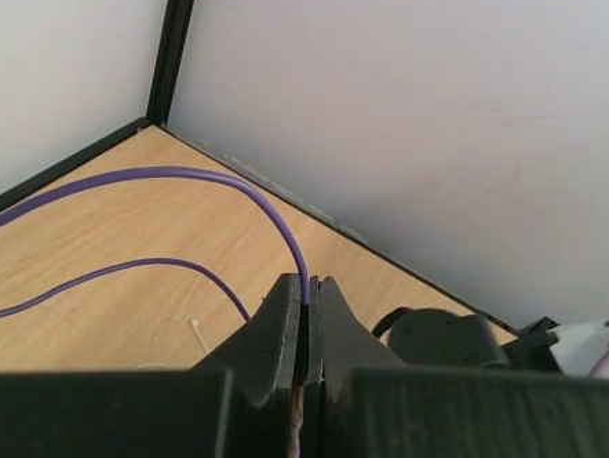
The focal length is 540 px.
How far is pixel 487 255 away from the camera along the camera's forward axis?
84.5 centimetres

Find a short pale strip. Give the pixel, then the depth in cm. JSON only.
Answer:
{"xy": [200, 334], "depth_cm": 62.0}

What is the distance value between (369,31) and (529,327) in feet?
1.743

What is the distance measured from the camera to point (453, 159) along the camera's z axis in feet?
2.575

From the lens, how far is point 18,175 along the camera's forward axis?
2.326 feet

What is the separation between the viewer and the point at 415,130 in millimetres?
783

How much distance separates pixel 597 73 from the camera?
0.653 metres

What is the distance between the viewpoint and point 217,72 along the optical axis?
865 millimetres

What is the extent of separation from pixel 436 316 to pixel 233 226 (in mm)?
474

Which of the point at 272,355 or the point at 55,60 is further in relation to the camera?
the point at 55,60

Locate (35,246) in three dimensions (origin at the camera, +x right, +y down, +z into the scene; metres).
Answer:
(-0.316, 0.020, 0.629)

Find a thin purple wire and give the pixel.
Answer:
(126,178)

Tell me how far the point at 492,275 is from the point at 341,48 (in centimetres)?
42.2

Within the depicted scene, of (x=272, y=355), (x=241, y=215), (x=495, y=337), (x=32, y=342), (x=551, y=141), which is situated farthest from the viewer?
(x=241, y=215)

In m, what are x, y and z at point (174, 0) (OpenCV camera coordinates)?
(-0.195, -0.341, 0.802)

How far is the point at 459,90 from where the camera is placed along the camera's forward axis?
0.729 meters

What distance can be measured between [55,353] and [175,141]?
0.424m

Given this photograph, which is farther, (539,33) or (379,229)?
(379,229)

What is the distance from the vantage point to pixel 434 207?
83.8cm
